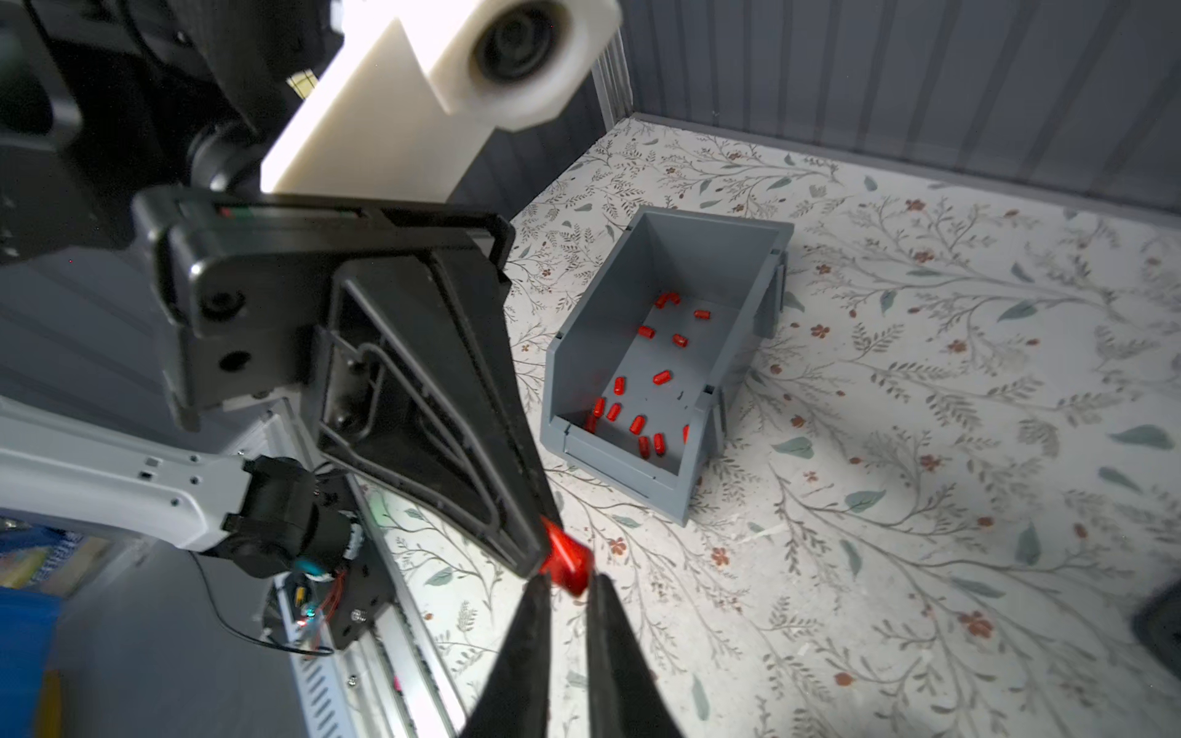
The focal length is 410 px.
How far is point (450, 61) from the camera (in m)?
0.07
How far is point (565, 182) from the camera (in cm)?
73.2
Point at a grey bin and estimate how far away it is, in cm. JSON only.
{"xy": [707, 257], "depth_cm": 43.6}
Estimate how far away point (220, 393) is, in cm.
9.9
